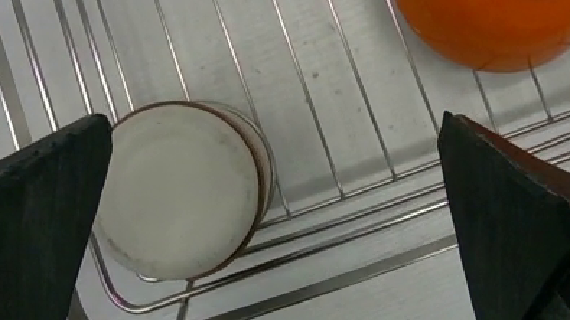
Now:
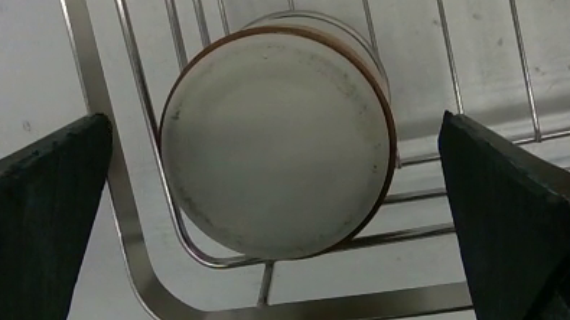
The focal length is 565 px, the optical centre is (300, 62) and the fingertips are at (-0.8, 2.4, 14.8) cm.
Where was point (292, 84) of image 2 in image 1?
[180, 139]
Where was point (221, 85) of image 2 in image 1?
[129, 148]
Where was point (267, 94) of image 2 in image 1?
[163, 149]
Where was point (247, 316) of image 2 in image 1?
out of view
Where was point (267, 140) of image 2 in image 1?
[166, 184]
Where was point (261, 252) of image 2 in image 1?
[171, 276]
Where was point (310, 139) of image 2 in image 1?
[198, 178]
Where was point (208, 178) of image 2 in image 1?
[123, 221]
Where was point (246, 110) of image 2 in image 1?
[148, 163]
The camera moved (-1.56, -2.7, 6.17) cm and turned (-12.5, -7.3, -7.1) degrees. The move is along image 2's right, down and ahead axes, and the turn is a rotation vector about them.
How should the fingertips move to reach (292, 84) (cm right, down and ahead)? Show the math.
In image 1: (180, 139)
Lens distortion: small
With the camera's turn undone = (180, 139) rotated by (12.5, 7.3, 7.1) degrees = (253, 4)
Shift in y = 4 − 84 = -80 px
Pixels from centre = 4 − 62 = -58 px
Depth = (focal length × move down − pixels from centre × move ahead) / shift = (565 × (-2.7) − (-58) × 6.17) / (-80) = (-1525.5 − (-357.86)) / (-80) = -1167.64 / (-80) = 14.6 cm
Right of the camera = (x − centre x) × depth / focal length = (292 − 300) × 14.6 / 565 = -0.2 cm
Down from the camera = (y − centre y) × depth / focal length = (84 − 62) × 14.6 / 565 = 0.6 cm
From the fingertips = (right, down, depth) − fingertips = (-0.2, 0.6, 14.6) − (-0.8, 2.4, 14.8) = (0.6, -1.8, -0.2) cm
Between the fingers? maybe
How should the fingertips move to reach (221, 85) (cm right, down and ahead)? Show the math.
In image 1: (129, 148)
Lens distortion: small
With the camera's turn undone = (129, 148) rotated by (12.5, 7.3, 7.1) degrees = (204, 7)
Shift in y = 7 − 85 = -78 px
Pixels from centre = 7 − 62 = -55 px
Depth = (focal length × move down − pixels from centre × move ahead) / shift = (565 × (-2.7) − (-55) × 6.17) / (-78) = (-1525.5 − (-339.35)) / (-78) = -1186.15 / (-78) = 15.2 cm
Right of the camera = (x − centre x) × depth / focal length = (221 − 300) × 15.2 / 565 = -2.1 cm
Down from the camera = (y − centre y) × depth / focal length = (85 − 62) × 15.2 / 565 = 0.6 cm
From the fingertips = (right, down, depth) − fingertips = (-2.1, 0.6, 15.2) − (-0.8, 2.4, 14.8) = (-1.3, -1.8, 0.4) cm
Between the fingers? no
